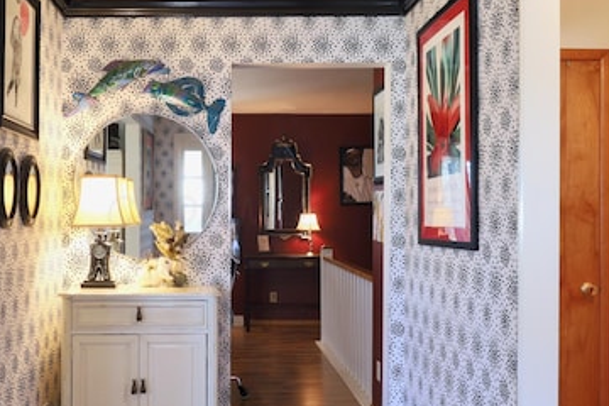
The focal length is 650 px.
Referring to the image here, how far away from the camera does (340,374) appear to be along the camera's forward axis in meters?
5.59

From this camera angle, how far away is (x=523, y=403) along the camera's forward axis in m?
2.28

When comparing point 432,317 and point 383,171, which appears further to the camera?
point 383,171

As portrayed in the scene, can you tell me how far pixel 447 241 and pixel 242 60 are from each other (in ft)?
5.09

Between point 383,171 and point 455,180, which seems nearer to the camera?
point 455,180

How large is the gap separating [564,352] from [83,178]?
2.81 metres

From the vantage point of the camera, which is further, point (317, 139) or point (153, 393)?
point (317, 139)

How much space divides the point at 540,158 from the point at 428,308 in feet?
4.01

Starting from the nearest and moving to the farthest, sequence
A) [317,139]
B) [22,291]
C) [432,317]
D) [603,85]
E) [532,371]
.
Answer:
[532,371]
[22,291]
[432,317]
[603,85]
[317,139]

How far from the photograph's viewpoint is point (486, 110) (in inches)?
103

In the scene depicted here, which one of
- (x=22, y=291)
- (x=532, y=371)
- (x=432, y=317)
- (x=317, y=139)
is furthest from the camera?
(x=317, y=139)

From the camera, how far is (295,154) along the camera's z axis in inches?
317

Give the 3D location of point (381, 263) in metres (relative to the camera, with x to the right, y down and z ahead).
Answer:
(0.47, 0.38, 4.18)

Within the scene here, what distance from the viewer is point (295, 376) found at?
549cm

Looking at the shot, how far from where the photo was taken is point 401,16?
3.82m

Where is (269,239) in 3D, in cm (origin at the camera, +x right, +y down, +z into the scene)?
(-44, 45, 793)

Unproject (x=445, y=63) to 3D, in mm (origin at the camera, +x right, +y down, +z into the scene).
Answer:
(627, -631, 3058)

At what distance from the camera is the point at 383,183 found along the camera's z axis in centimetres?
406

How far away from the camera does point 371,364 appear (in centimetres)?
451

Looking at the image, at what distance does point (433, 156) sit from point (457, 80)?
0.42 m

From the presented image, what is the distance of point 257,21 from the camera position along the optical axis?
370 cm

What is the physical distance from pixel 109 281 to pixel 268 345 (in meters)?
3.64

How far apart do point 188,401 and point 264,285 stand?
4814 millimetres
